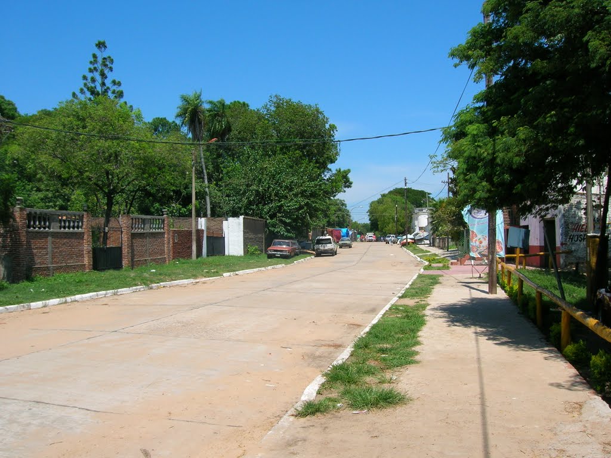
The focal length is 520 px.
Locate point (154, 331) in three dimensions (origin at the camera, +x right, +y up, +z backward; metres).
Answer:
(-2.96, -2.01, -10.20)

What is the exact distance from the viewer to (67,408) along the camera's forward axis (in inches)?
225

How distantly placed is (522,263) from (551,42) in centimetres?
1733

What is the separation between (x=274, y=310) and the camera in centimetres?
1324

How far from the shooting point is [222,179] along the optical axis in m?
56.2

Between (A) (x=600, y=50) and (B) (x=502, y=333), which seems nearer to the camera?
(A) (x=600, y=50)

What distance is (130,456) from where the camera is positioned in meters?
4.53

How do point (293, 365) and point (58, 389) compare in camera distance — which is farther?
point (293, 365)

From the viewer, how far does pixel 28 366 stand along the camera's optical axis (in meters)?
7.46

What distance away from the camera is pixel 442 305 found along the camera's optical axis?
45.4 ft

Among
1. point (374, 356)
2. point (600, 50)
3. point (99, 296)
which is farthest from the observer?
point (99, 296)

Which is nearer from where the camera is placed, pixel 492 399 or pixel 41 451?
pixel 41 451

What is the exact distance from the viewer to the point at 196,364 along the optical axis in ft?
25.2

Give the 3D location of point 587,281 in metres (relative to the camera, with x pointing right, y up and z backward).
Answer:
(6.59, -1.22, -12.20)

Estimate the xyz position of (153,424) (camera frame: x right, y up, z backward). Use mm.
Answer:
(-1548, -1984, -5297)

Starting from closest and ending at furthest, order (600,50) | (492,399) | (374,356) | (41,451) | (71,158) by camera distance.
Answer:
(41,451), (492,399), (600,50), (374,356), (71,158)

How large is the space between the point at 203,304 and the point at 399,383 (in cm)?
869

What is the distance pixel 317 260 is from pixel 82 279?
23.6m

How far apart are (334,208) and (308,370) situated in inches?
1827

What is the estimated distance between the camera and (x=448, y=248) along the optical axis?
54.5 m

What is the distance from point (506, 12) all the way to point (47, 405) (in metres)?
9.49

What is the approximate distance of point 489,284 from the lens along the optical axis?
1570 centimetres

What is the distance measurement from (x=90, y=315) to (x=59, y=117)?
2261cm
